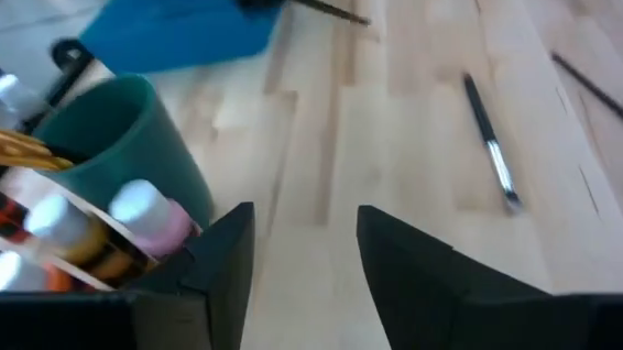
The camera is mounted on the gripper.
Operator: If the arm slides the silver ferrule to the left in the image, does that move it away from or toward the green cup?
Robot: Toward.
Operator: Would a rightward sideways sweep of the gripper, in the camera's view, be the direction that could clip the silver ferrule?
Robot: Yes.
Operator: Should a stitched panorama frame go on the left or right edge to reveal more space on the green cup's side of the gripper?
Robot: Left.
